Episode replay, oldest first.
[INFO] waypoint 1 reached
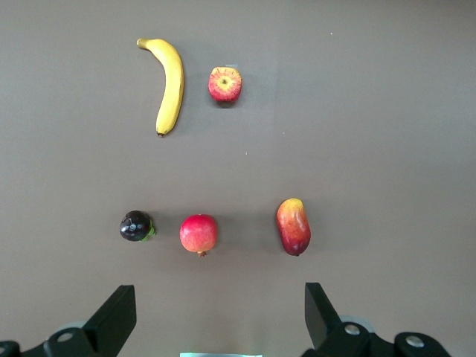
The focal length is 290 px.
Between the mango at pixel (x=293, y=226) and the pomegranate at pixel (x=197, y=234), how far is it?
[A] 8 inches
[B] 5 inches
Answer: [A]
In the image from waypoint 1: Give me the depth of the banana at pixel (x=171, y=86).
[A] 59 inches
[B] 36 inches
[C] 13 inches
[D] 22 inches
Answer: [D]
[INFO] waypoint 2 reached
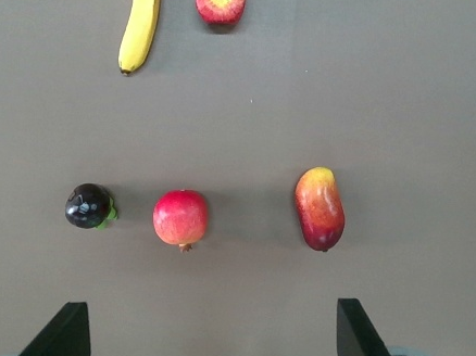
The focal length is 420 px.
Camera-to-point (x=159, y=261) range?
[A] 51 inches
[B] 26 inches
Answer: [B]
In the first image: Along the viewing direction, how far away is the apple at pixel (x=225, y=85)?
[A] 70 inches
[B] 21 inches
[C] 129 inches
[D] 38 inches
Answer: [B]
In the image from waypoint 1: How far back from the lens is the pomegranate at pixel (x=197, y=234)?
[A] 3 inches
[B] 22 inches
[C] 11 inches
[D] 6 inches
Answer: [B]
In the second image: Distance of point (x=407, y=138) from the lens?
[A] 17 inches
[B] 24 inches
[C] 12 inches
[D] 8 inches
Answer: [B]
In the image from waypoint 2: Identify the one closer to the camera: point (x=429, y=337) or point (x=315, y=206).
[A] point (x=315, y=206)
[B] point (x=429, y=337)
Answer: [A]
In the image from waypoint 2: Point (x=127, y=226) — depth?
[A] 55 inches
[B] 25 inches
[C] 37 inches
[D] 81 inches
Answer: [B]
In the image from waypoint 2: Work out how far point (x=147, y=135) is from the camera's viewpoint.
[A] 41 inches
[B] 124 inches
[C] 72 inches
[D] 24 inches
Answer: [D]
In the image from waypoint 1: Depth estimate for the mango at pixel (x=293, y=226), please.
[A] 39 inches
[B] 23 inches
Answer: [B]
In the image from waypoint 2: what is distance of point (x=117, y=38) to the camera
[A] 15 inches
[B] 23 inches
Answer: [B]
